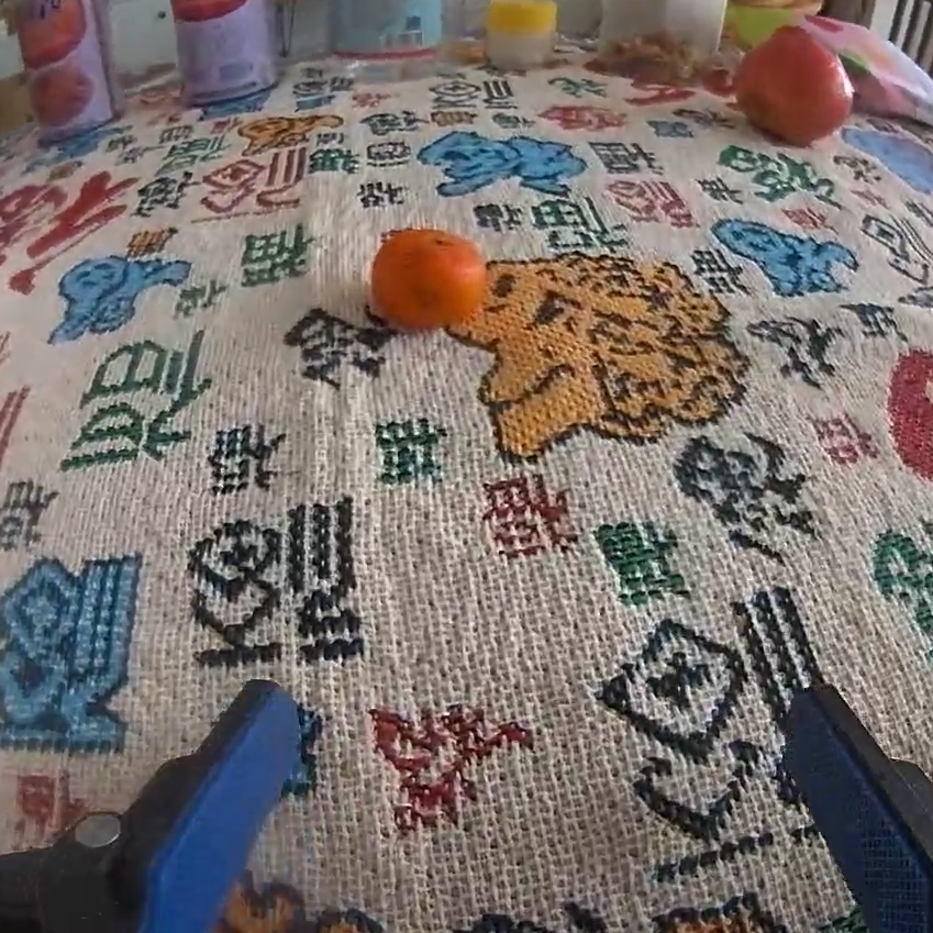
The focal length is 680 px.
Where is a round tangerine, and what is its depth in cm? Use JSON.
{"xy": [428, 278], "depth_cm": 18.1}
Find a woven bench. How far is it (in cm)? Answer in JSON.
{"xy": [601, 547], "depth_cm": 15.2}
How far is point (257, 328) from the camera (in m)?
0.195
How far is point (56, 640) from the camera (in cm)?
12.6
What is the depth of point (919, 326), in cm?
21.0
